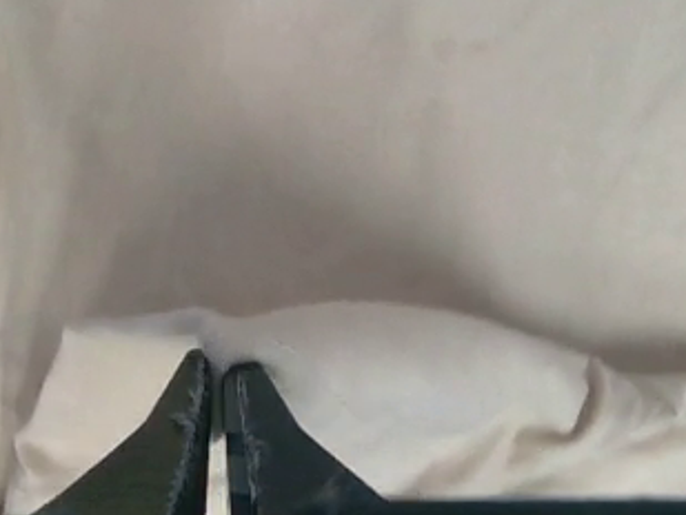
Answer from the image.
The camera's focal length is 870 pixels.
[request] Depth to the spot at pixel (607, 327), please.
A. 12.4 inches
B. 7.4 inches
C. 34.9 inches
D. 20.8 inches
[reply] A
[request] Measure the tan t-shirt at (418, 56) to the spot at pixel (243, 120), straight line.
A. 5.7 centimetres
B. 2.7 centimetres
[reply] A
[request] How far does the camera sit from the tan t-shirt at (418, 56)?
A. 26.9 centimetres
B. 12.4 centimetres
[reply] A
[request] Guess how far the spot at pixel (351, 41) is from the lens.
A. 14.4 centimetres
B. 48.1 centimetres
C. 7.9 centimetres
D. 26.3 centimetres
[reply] D
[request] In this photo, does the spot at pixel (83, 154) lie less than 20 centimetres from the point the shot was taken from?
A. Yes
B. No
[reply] B
